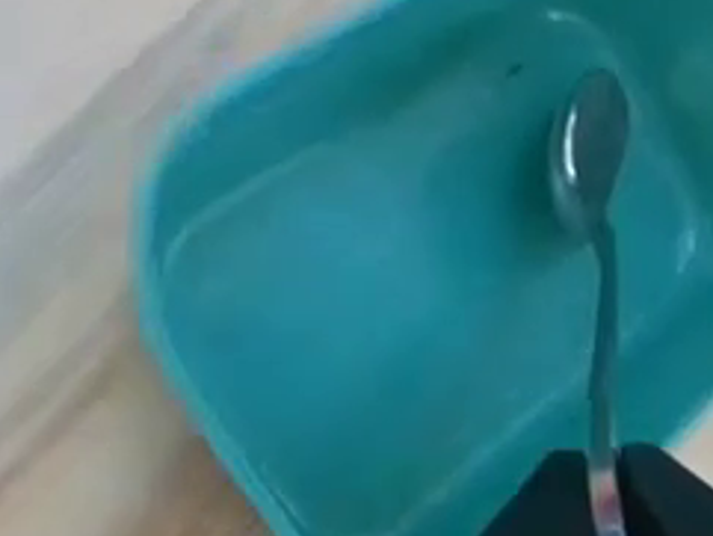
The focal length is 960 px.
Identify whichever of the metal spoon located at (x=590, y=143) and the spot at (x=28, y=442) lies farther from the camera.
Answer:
The metal spoon located at (x=590, y=143)
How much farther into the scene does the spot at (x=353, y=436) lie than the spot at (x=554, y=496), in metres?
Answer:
Approximately 0.114 m
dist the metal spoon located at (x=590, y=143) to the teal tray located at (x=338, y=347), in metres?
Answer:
Approximately 0.071 m
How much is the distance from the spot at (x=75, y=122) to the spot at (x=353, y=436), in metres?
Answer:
Approximately 0.081 m
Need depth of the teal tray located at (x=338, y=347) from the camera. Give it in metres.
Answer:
Approximately 0.203 m
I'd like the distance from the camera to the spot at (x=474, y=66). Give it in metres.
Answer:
Approximately 0.221 m
